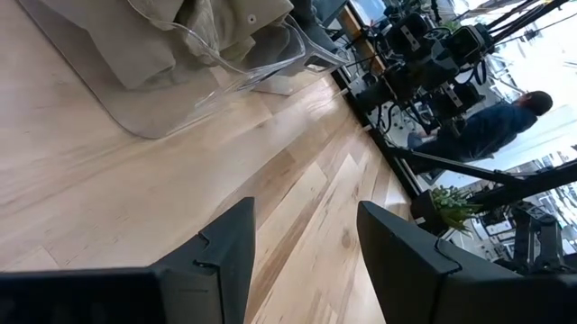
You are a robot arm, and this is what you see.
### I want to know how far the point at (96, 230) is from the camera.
I'd say 17.6 cm.

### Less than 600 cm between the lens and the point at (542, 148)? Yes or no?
yes

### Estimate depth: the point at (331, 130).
I'd say 55.9 cm.

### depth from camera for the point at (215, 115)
Close to 31.3 cm.

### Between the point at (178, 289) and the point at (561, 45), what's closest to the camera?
The point at (178, 289), I think.

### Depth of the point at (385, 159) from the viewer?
76.4 cm.

